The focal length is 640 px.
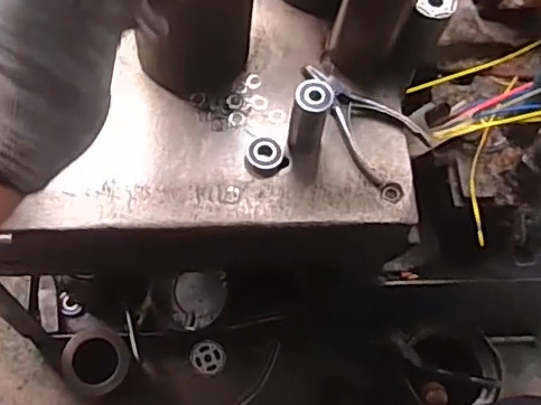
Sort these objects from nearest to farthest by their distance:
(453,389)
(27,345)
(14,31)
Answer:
(14,31), (453,389), (27,345)

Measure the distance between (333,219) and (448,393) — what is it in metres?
0.34

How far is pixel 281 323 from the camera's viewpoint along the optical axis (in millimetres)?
948

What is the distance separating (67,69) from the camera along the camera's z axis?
0.32 metres

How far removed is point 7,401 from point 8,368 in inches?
1.85

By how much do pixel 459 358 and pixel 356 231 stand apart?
0.706 ft

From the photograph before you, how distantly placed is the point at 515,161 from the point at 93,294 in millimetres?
597

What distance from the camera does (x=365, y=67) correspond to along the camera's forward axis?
0.64 m

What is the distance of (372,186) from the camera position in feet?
1.99

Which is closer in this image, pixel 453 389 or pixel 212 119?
pixel 212 119

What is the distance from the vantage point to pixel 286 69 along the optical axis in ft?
2.12

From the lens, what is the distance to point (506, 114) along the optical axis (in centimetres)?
70.0

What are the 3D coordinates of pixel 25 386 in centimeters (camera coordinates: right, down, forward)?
(-36.6, 27.5, 90.3)

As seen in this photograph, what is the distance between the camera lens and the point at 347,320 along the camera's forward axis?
3.058ft

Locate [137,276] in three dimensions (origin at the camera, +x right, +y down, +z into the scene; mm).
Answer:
(-201, 111, 929)

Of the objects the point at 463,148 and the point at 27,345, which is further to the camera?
the point at 27,345

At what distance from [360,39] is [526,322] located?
0.58m

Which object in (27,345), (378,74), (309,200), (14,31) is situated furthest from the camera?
(27,345)

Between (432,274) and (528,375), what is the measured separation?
1.144ft

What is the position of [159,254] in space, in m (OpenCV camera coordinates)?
(-0.169, 0.078, 0.940)

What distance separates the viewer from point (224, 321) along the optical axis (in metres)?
0.95

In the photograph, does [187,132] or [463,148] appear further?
[463,148]

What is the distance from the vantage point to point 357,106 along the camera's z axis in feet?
2.07
